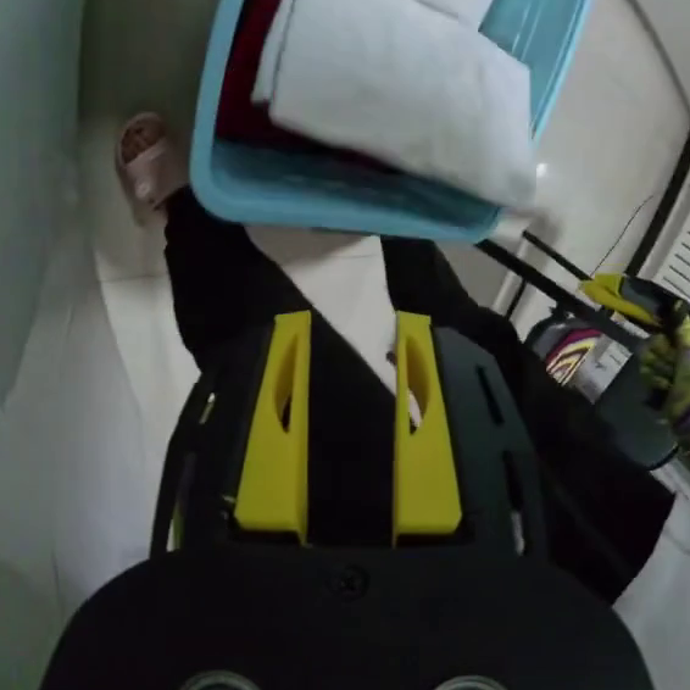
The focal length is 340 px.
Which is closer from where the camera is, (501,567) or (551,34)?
(501,567)

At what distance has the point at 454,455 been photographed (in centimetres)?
7.6

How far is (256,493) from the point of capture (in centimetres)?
6.9

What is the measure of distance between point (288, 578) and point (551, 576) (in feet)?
0.151

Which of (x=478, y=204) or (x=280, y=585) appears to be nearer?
(x=280, y=585)

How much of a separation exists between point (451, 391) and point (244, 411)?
54mm

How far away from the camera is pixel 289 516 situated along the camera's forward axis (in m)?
0.066

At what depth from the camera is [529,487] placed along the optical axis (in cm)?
6.7

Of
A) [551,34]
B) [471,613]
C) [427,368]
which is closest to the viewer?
[471,613]

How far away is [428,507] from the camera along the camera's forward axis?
0.217 ft

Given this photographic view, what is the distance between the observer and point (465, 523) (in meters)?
0.063

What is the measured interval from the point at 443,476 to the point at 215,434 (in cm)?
5.4

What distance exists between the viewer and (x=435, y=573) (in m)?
0.050

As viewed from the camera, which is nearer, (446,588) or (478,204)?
(446,588)

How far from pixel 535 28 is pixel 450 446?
447mm

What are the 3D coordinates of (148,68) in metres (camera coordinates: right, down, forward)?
(-0.253, -0.335, 0.299)

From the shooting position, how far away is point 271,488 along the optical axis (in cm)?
7.0

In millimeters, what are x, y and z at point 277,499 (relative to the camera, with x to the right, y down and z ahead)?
(-14, 33, 69)

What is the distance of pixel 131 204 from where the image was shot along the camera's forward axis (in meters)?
0.406

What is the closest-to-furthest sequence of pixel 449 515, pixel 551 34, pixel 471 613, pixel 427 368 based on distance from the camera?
pixel 471 613 → pixel 449 515 → pixel 427 368 → pixel 551 34

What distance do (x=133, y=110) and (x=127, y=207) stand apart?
0.447 feet

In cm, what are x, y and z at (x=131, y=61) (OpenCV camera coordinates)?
(-27.2, -33.9, 28.2)

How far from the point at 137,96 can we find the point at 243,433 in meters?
0.471
